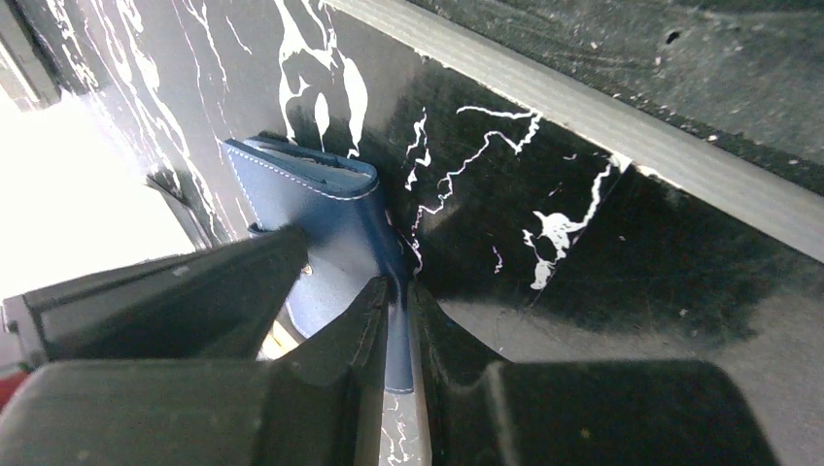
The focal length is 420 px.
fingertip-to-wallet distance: 4.7 cm.
